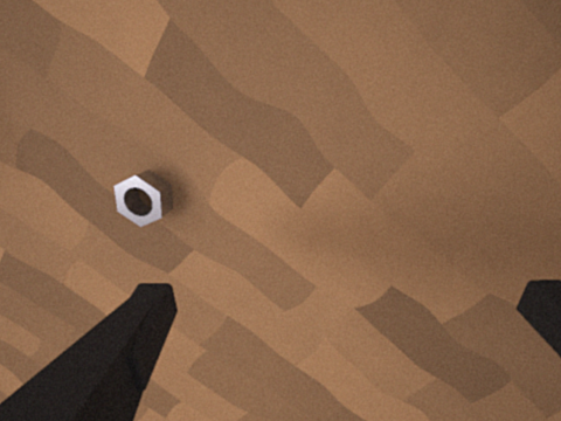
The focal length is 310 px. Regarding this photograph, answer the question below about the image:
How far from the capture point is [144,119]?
0.121 m

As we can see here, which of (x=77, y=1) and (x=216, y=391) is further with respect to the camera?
(x=216, y=391)

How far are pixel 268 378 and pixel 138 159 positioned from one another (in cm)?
12.9

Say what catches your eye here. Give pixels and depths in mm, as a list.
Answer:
- nut (134, 202): 131 mm

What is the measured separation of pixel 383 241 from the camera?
12.5cm

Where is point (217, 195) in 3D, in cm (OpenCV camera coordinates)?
(-2.6, -0.6, 12.9)

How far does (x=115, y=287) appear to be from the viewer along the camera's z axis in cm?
15.7

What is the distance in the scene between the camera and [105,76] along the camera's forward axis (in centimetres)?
11.7

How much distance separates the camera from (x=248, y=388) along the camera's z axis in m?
0.171

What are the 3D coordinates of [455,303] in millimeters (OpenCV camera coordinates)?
(75, 40, 131)

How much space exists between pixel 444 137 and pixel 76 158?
0.148m

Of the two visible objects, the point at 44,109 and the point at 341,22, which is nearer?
the point at 341,22

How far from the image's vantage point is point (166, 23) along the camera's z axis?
0.107 metres

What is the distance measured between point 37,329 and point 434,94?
234mm

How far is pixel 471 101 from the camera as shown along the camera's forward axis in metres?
0.101

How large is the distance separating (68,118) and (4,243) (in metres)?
0.083

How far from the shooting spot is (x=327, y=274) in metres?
0.135
